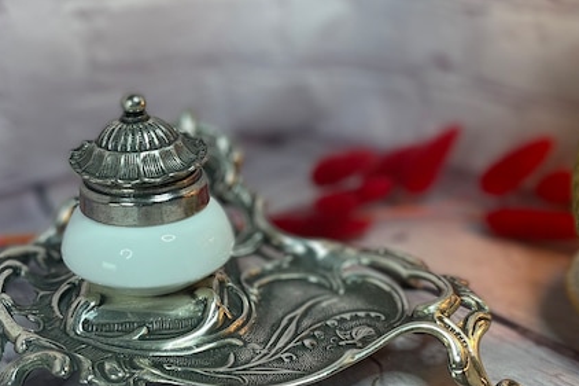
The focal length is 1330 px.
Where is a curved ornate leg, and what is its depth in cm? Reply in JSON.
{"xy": [469, 350], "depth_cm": 46.6}
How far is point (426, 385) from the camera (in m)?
0.49
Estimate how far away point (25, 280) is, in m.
0.51
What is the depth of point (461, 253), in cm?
60.7
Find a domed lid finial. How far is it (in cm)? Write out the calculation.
Position in the image: (140, 169)
Endpoints: (72, 166), (203, 173)
Apparent size = √((203 - 72)² + (173 - 166)²) = 131 px
Actual size ≈ 4.6 cm
Distance = focal length · actual size / apparent size = 1330 · 4.6 / 131 = 46.7 cm
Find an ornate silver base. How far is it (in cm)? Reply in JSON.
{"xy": [218, 316], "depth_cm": 47.9}
